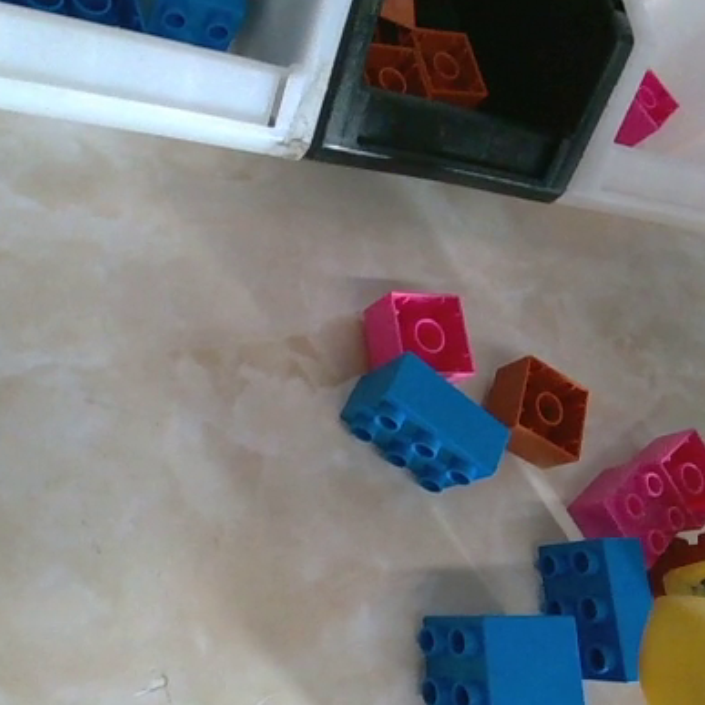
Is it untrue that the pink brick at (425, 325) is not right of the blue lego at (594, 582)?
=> No.
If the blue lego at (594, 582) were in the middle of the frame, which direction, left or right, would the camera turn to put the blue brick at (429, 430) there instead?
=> Left.
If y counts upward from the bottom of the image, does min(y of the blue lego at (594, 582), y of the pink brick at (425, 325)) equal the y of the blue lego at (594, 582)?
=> Yes.
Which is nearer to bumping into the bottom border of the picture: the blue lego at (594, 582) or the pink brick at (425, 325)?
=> The blue lego.
